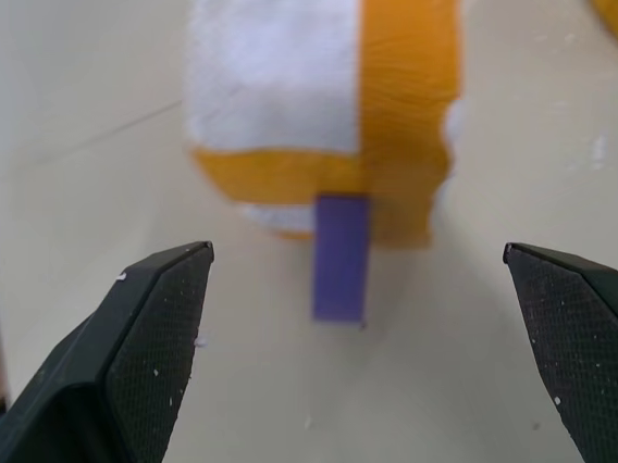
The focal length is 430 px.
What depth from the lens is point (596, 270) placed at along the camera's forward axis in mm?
76

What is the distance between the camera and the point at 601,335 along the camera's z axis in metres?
0.07

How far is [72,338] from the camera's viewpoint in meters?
0.07

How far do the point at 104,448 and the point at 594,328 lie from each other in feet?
0.26

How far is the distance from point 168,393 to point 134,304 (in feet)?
0.06

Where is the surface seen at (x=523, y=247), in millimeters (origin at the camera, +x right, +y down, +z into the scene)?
(49, 4, 96)

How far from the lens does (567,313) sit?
0.08 metres

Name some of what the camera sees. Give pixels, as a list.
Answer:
- taped box (321, 80)

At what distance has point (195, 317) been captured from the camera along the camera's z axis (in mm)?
93

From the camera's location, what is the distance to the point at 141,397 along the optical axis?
0.219 ft

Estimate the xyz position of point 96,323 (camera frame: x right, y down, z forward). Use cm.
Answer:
(-3.2, 1.4, 6.6)

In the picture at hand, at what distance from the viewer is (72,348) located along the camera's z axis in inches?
2.47

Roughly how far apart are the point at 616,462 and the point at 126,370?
2.97 inches

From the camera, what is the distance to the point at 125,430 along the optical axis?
0.205 feet
